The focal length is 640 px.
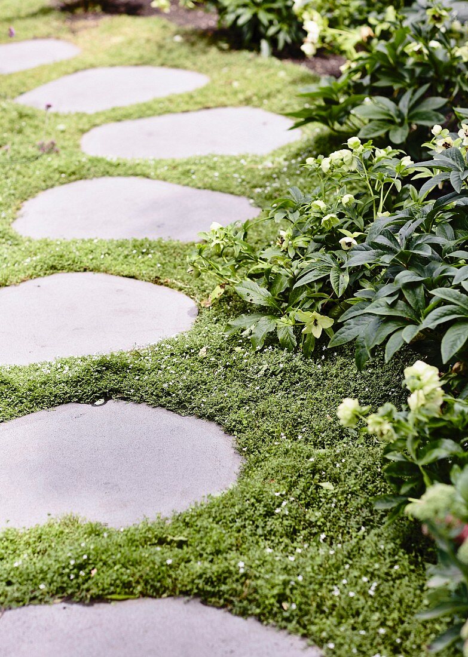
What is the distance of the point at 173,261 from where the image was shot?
2.97m

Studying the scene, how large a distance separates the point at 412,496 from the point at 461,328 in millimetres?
495

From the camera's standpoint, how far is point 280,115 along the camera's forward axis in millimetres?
4457

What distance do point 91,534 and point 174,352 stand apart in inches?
32.7

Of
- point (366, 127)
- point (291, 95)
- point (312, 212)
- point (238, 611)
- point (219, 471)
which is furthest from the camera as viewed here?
point (291, 95)

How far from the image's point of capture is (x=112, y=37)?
5977mm

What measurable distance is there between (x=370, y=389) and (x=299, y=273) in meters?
0.54

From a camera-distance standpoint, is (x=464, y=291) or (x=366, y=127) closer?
(x=464, y=291)

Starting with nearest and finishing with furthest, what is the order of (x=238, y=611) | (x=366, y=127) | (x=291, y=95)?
1. (x=238, y=611)
2. (x=366, y=127)
3. (x=291, y=95)

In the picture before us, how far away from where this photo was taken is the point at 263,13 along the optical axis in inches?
209

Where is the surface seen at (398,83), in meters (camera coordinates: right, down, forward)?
(0.91, -1.35, 3.54)

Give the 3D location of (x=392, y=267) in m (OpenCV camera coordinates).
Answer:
(0.53, -0.21, 2.15)

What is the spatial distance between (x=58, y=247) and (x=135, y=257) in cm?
38

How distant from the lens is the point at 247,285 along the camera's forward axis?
2.56 metres

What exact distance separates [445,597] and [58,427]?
131cm

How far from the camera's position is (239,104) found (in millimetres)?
4609

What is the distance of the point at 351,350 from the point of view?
7.92 ft

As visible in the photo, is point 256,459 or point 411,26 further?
point 411,26

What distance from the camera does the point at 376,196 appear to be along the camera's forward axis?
2439 mm

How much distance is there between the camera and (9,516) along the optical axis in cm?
186

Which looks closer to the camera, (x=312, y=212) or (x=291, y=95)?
(x=312, y=212)

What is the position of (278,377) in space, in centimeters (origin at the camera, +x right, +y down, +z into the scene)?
(16, 18, 233)

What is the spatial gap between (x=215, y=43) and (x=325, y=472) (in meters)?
4.78
